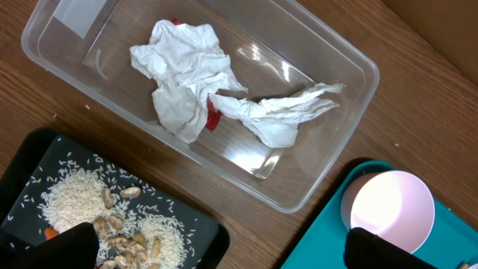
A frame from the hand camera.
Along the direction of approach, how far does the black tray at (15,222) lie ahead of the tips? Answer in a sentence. Projected onto the approach axis, the distance from the fingertips to the black tray at (15,222) comes to 0.181m.
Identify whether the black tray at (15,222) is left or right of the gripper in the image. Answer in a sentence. Horizontally, the black tray at (15,222) is offset from the gripper to the left.
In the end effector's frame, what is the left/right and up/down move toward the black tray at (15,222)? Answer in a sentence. In the gripper's frame, pointing the fingers straight at the black tray at (15,222) calls for a shift of 0.265m left and 0.160m down.
